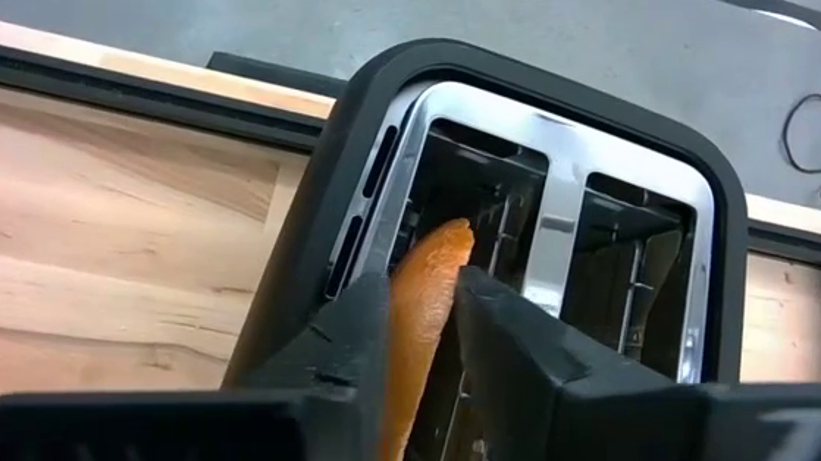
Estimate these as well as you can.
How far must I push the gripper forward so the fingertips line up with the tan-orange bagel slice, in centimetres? Around 1.3 cm forward.
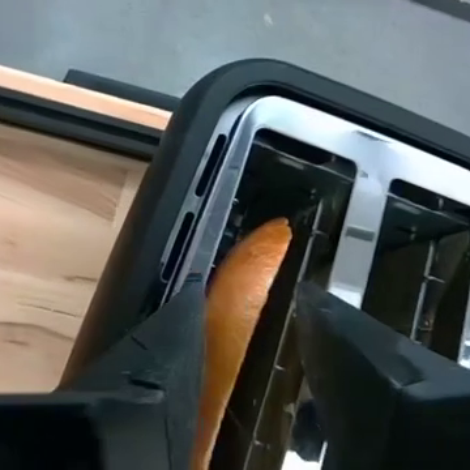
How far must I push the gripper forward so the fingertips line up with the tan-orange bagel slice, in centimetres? Around 1.6 cm forward.
